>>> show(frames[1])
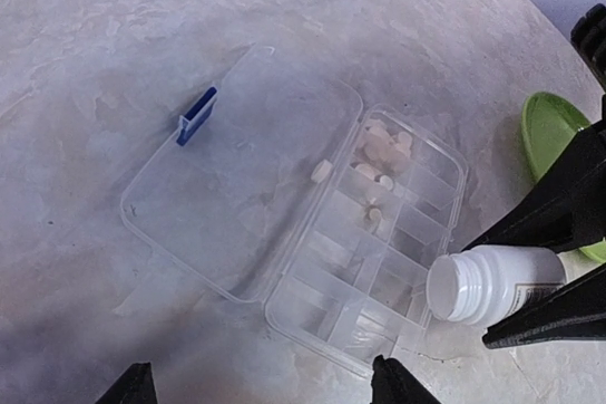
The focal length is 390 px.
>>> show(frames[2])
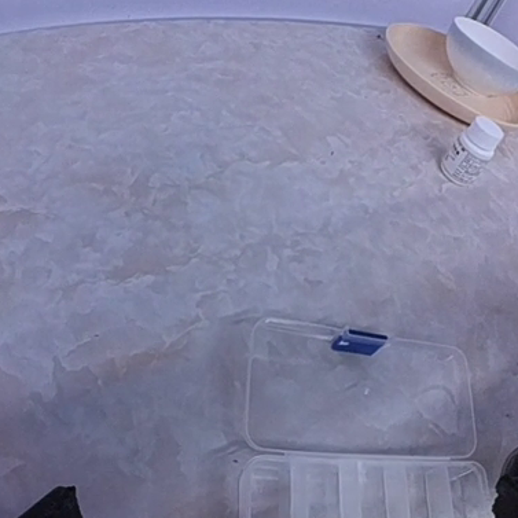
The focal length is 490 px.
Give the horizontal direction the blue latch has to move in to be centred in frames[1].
Right.

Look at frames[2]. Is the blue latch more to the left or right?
Right.

